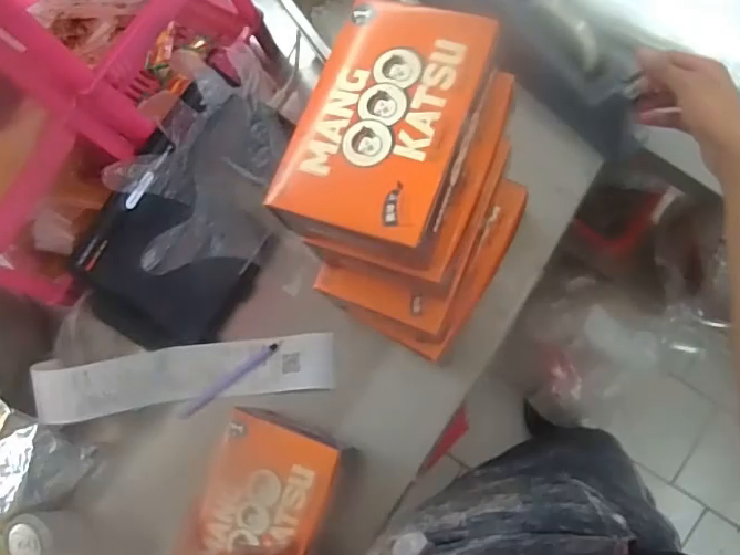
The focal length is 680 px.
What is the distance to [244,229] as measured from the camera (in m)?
0.664

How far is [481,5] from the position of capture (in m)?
0.638

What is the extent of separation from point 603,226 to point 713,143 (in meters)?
0.796

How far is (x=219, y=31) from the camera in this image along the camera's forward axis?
743 mm

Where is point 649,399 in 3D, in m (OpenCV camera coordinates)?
(0.524, 0.229, 1.191)

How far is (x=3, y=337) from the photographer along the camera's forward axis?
24.40 inches

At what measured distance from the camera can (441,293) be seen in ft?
1.743

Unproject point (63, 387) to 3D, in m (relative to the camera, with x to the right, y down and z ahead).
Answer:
(-0.297, 0.106, 0.608)

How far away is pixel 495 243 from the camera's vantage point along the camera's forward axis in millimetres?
599

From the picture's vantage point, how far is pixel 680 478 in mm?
1232

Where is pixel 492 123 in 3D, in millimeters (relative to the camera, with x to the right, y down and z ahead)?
(90, -115, 493)

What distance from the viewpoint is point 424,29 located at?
46.0 cm

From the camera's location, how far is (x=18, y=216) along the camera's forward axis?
566 millimetres
